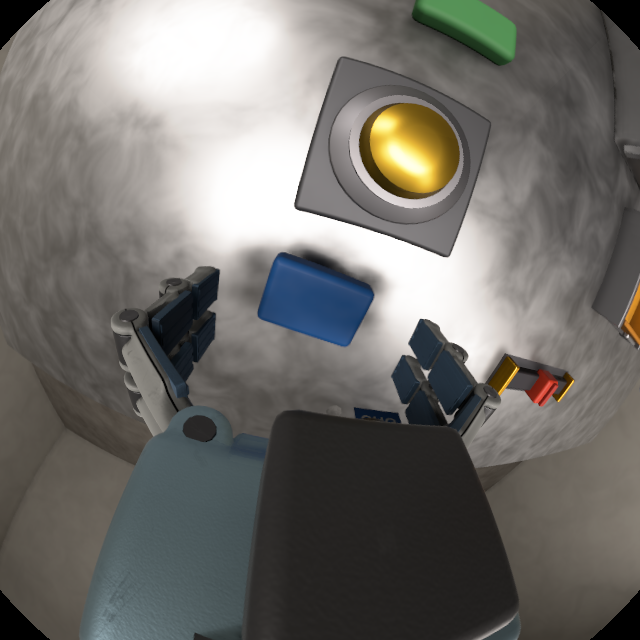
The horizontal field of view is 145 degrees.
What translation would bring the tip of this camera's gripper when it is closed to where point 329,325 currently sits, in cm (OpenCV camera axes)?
(1.0, -0.1, 3.0)

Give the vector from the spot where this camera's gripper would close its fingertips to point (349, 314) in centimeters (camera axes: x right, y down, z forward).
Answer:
(2.4, -0.9, 2.6)

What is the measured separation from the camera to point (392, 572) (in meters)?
0.015

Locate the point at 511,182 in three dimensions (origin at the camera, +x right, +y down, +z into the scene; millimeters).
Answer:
(157, -112, 143)

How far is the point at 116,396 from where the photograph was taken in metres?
0.258

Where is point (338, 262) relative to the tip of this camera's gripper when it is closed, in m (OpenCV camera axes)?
(0.017, -0.047, 0.030)

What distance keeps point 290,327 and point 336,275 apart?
0.162 feet

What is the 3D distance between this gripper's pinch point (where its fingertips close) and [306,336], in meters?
0.061

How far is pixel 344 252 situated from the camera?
0.176 meters

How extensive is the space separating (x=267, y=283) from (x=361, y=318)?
0.070 meters

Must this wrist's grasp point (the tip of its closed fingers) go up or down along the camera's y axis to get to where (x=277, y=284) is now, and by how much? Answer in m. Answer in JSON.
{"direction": "up", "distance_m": 0.029}

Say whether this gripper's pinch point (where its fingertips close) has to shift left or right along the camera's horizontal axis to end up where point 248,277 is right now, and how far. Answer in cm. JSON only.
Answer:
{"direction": "left", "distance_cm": 5.1}

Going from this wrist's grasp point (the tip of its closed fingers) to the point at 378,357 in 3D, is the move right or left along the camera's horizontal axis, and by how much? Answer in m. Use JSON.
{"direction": "right", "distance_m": 0.056}

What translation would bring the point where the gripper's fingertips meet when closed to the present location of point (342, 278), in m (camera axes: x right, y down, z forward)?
(0.018, -0.033, 0.018)

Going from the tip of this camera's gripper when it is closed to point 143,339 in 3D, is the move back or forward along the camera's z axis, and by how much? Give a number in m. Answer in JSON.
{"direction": "back", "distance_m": 0.083}

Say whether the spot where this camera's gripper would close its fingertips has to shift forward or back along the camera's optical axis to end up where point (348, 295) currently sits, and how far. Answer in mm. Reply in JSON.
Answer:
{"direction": "forward", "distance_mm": 19}

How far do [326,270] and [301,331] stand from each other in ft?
0.155

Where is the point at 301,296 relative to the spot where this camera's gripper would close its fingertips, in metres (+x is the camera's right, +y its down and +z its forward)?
(-0.009, -0.021, 0.019)

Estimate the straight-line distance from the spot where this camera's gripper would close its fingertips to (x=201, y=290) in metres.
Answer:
0.069

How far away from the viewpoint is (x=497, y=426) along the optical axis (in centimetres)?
29.0
